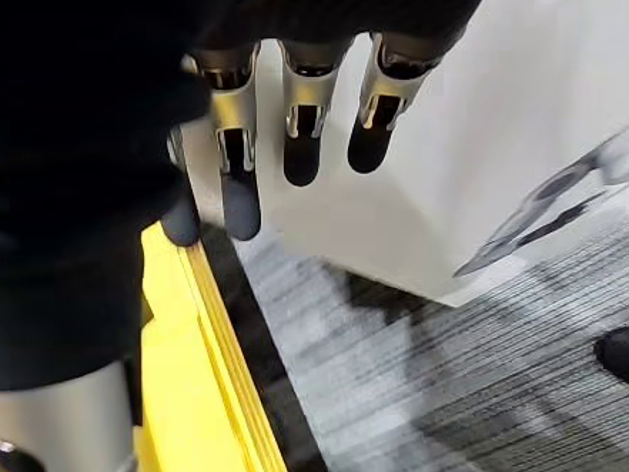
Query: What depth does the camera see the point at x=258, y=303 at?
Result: 71.6 centimeters from the camera.
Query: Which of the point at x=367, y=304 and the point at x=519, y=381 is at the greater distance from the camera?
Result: The point at x=367, y=304.
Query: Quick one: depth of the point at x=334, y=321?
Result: It's roughly 64.5 centimeters from the lens.
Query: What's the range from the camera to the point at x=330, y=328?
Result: Looks like 64.7 centimeters.
